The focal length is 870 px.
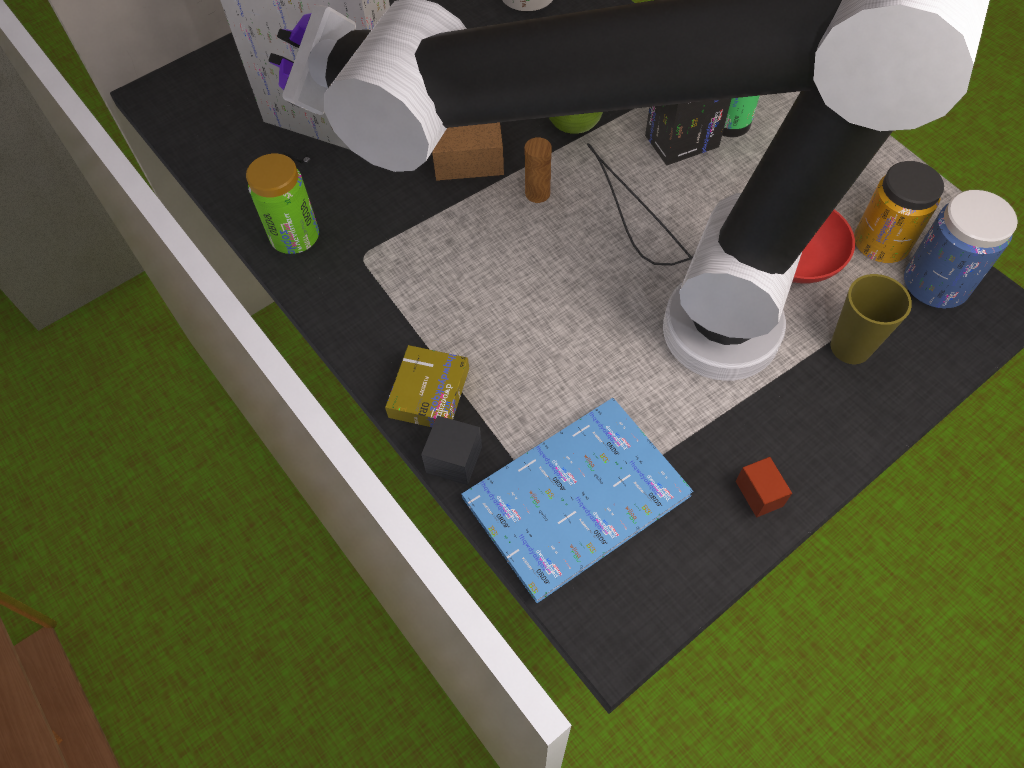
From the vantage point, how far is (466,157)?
1.138 meters

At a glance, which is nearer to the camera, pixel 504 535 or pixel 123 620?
pixel 504 535

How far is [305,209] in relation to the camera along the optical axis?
106.4 centimetres

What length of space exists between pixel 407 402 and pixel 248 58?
522mm

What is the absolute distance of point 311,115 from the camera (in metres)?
1.174

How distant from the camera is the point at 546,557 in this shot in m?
0.893

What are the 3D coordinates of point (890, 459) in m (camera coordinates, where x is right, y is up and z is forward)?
(0.416, -0.083, 0.956)

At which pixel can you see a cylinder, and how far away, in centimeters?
[537, 170], 109.2 centimeters

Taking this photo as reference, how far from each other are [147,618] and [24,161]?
827mm

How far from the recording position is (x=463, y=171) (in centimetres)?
116.0

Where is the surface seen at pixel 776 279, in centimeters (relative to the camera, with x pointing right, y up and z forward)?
(26.5, 10.5, 87.1)

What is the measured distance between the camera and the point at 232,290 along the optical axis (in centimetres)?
172.5

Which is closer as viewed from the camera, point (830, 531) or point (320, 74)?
point (320, 74)

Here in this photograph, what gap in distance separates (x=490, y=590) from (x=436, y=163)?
2.468 ft

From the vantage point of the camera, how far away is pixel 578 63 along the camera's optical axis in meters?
0.699

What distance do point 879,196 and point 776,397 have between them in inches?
10.52

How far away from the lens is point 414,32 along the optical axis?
0.765m

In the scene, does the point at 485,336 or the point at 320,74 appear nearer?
the point at 320,74
